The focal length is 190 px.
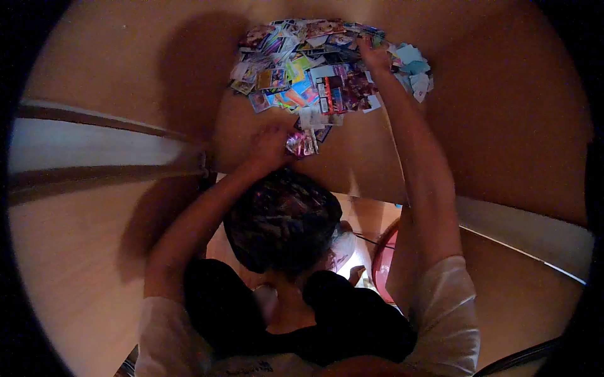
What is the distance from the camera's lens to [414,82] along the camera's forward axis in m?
0.449

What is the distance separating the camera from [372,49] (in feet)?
1.168

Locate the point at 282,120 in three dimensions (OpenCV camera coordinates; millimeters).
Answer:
(-54, -166, 457)

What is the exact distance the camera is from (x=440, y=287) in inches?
6.44

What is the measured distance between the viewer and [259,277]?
63.4 cm

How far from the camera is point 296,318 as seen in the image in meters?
0.480

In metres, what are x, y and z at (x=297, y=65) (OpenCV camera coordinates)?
(-0.018, -0.319, 0.435)

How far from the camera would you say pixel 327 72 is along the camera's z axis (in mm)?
440

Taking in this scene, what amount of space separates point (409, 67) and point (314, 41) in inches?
11.53

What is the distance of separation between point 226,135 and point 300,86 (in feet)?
0.733

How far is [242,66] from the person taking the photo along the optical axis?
1.441ft

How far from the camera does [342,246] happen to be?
22.85 inches

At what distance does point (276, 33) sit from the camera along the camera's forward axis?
0.411 m

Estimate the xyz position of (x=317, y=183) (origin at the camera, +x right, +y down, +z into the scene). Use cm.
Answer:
(3.4, -1.0, 49.1)
